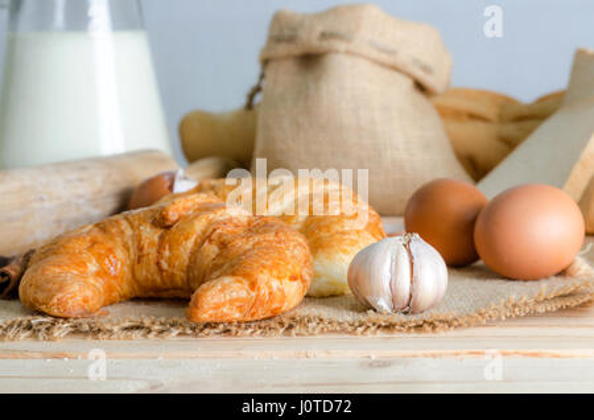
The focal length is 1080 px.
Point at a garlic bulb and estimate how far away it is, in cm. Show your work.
Pixel: (399, 275)
Opposite edges: (349, 275), (446, 274)
Apparent span = √((446 - 349)² + (275 - 274)²) = 97 px
Actual span ≈ 4.6 cm
Depth = focal length × actual span / apparent span = 1080 × 4.6 / 97 = 51.2 cm
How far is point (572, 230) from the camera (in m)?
0.56
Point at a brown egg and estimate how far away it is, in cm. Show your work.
Pixel: (529, 231)
Opposite edges: (477, 245), (582, 219)
Apparent span = √((582 - 477)² + (245 - 219)²) = 108 px
Actual span ≈ 5.7 cm
Depth = focal length × actual span / apparent span = 1080 × 5.7 / 108 = 57.0 cm
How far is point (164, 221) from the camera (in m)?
0.54
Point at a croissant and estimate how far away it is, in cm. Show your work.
Pixel: (174, 262)
Opposite edges: (27, 270), (309, 256)
Apparent span = √((309 - 27)² + (270 - 256)²) = 282 px
Actual span ≈ 13.6 cm
Depth = focal length × actual span / apparent span = 1080 × 13.6 / 282 = 52.1 cm
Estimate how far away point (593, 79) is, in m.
0.80
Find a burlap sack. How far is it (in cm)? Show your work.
Pixel: (355, 101)
Opposite edges: (268, 35), (466, 177)
Apparent span = √((466 - 268)² + (177 - 35)²) = 244 px
Actual span ≈ 19.2 cm
Depth = focal length × actual span / apparent span = 1080 × 19.2 / 244 = 85.0 cm
